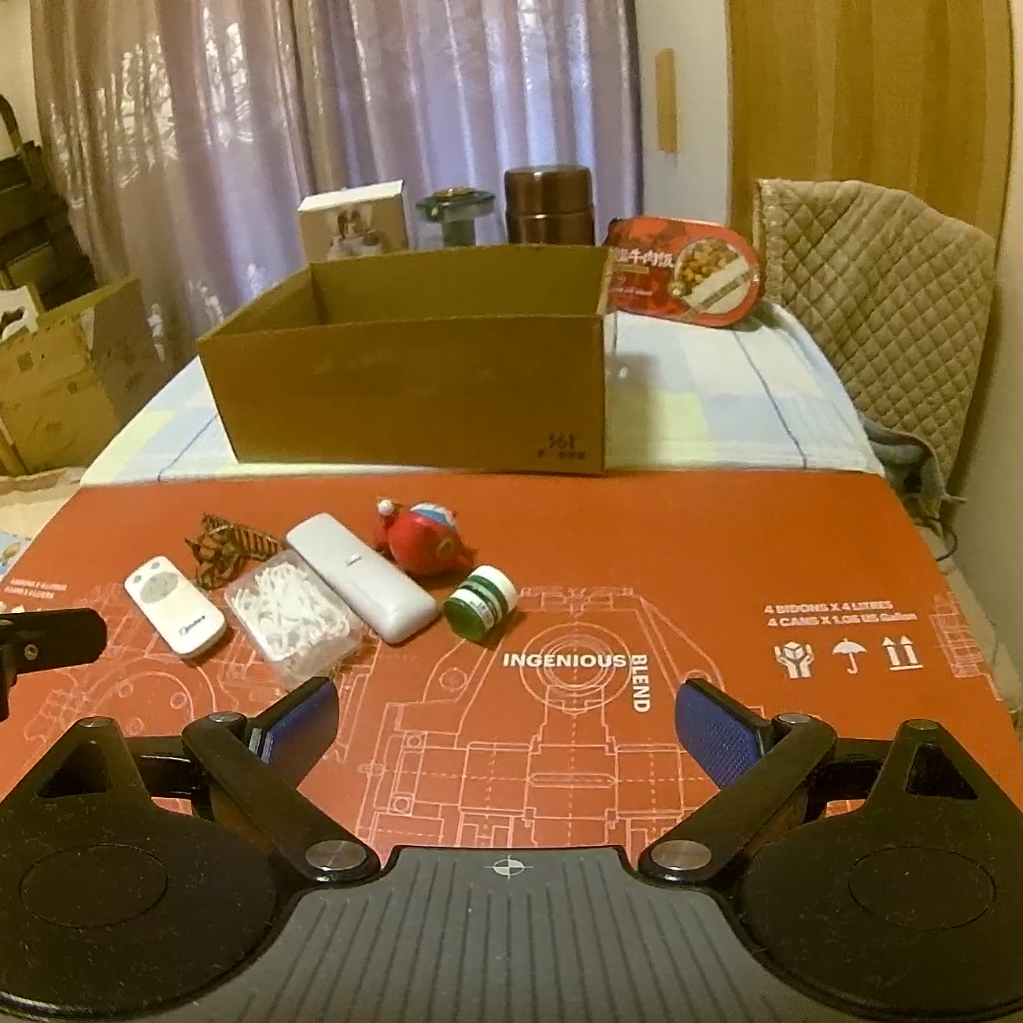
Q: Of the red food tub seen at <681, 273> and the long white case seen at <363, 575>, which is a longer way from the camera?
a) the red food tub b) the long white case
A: a
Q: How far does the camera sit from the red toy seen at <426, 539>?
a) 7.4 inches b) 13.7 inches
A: b
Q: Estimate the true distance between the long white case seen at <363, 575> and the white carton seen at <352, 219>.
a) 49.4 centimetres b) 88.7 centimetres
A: a
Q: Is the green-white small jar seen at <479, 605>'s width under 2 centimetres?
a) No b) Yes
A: a
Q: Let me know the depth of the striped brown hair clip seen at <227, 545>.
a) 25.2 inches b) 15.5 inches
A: b
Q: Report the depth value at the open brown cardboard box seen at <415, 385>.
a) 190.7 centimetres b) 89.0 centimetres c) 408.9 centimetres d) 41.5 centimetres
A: d
